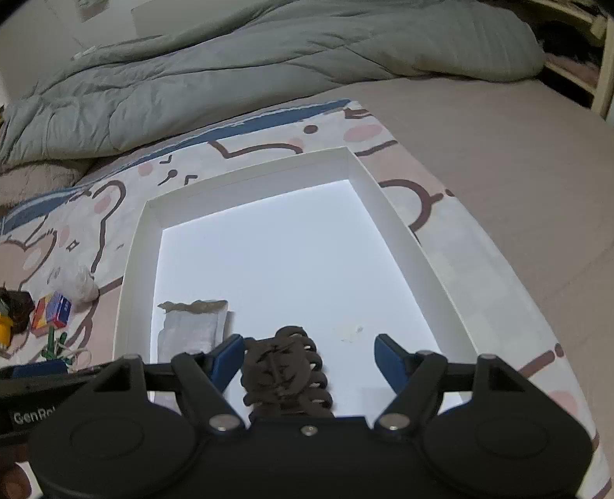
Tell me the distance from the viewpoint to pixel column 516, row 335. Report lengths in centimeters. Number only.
19.8
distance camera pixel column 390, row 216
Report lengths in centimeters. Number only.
27.8
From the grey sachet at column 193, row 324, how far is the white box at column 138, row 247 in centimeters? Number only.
12.5
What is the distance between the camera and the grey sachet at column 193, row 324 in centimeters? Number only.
24.3
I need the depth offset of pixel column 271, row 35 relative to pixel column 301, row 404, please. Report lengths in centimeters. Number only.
42.4
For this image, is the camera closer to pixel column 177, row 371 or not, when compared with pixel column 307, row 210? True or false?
True
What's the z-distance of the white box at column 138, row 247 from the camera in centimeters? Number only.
29.3
